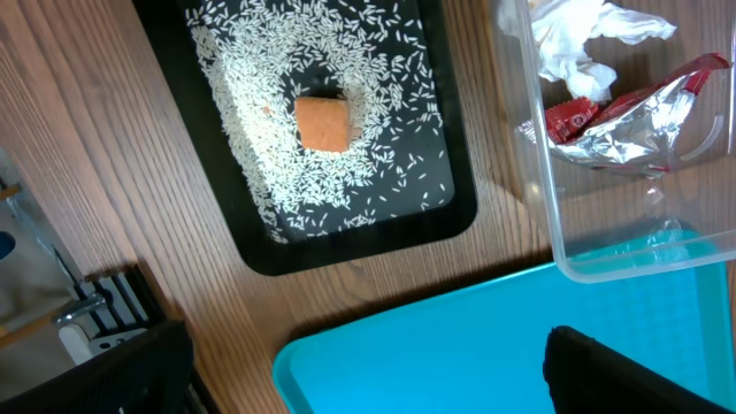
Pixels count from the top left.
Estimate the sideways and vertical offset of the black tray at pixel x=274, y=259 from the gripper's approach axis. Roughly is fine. left: 8 cm; down: 10 cm
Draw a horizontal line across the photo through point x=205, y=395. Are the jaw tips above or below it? above
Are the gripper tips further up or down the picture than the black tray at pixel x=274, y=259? down
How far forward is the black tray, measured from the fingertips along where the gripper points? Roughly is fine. 19 cm
